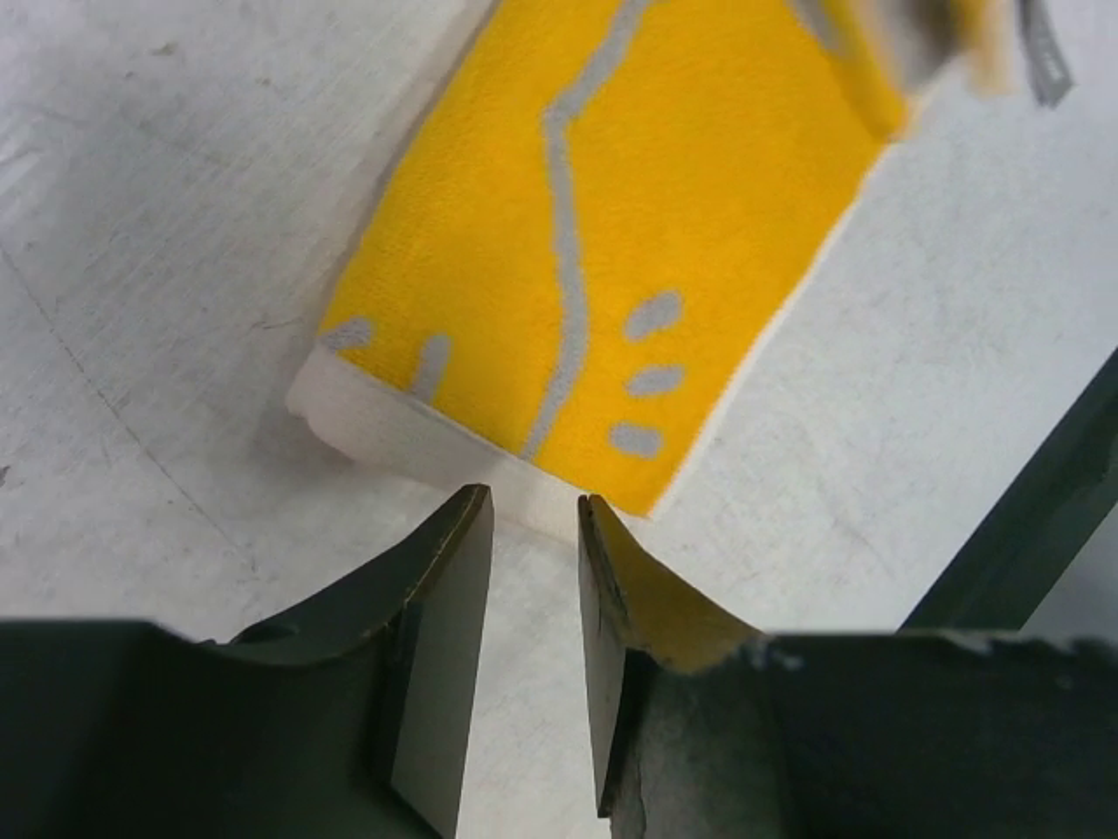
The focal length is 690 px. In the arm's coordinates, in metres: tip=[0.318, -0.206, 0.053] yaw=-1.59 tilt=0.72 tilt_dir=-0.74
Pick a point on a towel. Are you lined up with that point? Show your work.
Towel: pixel (626, 175)
Spot straight below the gripper: (484, 463)
Offset right in the picture ≈ 0.040 m
Offset up in the picture ≈ 0.067 m
Picture right, in the arm's axes = (cos(yaw), sin(yaw)) = (cos(-1.59), sin(-1.59)) = (-0.019, -1.000)
Picture up, in the arm's axes = (-sin(yaw), cos(yaw)) = (1.000, -0.019)
Move = offset right × picture right + offset up × picture up = 0.040 × (-0.019, -1.000) + 0.067 × (1.000, -0.019) = (0.066, -0.041) m
Goal = tip + move = (0.318, -0.206) + (0.066, -0.041) = (0.384, -0.247) m
Distance to move = √(0.066² + (-0.041)²) = 0.078 m
Lined up (within 0.02 m)? 0.078 ≥ 0.02, so no
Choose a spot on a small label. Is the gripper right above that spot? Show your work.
Small label: pixel (1050, 77)
Spot straight below the gripper: (484, 463)
Offset right in the picture ≈ 0.240 m
Offset up in the picture ≈ 0.101 m
Picture right, in the arm's axes = (cos(yaw), sin(yaw)) = (cos(-1.59), sin(-1.59)) = (-0.019, -1.000)
Picture up, in the arm's axes = (-sin(yaw), cos(yaw)) = (1.000, -0.019)
Move = offset right × picture right + offset up × picture up = 0.240 × (-0.019, -1.000) + 0.101 × (1.000, -0.019) = (0.096, -0.242) m
Goal = tip + move = (0.318, -0.206) + (0.096, -0.242) = (0.414, -0.448) m
Distance to move = √(0.096² + (-0.242)²) = 0.260 m
Lined up (within 0.02 m)? 0.260 ≥ 0.02, so no
